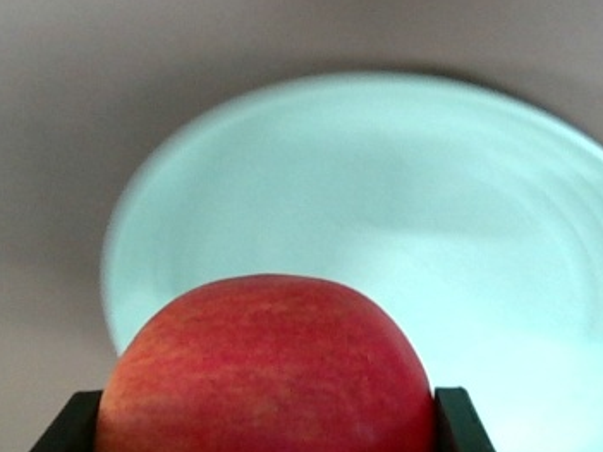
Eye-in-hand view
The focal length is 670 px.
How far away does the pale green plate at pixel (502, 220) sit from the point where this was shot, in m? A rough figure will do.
0.24

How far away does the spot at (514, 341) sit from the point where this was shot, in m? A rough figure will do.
0.26

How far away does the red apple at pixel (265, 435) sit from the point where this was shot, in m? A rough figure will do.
0.13

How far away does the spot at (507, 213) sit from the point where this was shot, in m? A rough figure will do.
0.23

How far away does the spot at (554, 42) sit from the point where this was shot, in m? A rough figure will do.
0.21

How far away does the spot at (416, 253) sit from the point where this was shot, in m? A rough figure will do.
0.25

